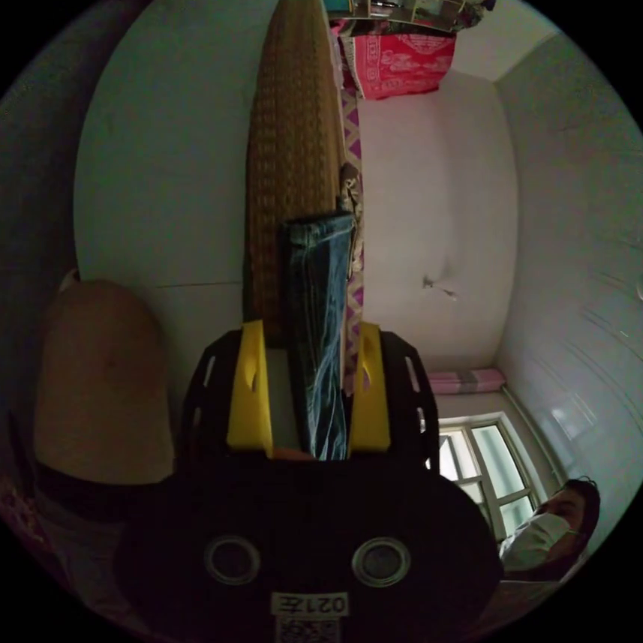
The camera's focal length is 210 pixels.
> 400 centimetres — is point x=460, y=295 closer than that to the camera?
yes
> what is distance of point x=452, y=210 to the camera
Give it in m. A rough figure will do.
About 1.54 metres.
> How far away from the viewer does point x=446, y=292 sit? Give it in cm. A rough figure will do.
It's about 178 centimetres away.
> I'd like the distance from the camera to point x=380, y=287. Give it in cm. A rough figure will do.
Looks like 189 centimetres.
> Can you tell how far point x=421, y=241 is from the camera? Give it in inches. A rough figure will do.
66 inches.
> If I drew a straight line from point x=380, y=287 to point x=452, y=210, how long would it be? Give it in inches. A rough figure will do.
Approximately 39 inches.
